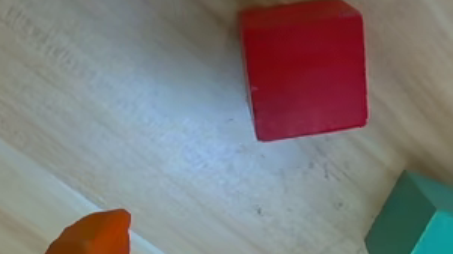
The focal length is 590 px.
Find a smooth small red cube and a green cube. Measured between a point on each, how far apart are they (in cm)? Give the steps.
Smooth small red cube: pixel (304, 59), depth ≈ 19.5 cm
Green cube: pixel (419, 247), depth ≈ 23.2 cm
Difference in the image plane ≈ 8.1 cm
Depth difference = 23.2 - 19.5 = 3.7 cm
Straight-line distance = sqrt(difference in the image plane^2 + depth difference^2) = sqrt(8.1^2 + 3.7^2) = 8.9 cm
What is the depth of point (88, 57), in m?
0.229
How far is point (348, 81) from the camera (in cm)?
20.0
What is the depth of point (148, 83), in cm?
23.5
